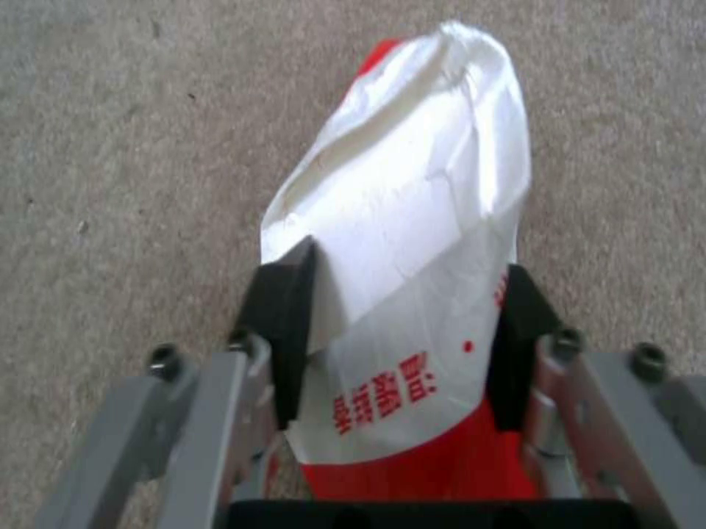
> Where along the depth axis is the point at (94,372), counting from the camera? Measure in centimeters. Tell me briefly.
Depth: 13.0 cm.
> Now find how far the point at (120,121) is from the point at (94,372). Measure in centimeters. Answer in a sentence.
It's about 8.6 cm.
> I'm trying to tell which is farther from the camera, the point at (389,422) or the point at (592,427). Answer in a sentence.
The point at (389,422), it's more distant.
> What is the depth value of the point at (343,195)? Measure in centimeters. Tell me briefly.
Approximately 10.8 cm.
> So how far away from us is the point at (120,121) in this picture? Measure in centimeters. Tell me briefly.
16.2 cm from the camera.
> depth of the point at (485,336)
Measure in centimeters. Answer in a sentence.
Its depth is about 9.2 cm.
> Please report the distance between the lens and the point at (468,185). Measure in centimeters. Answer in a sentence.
The depth is 9.2 cm.
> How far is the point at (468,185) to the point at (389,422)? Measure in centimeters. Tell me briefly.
About 5.3 cm.
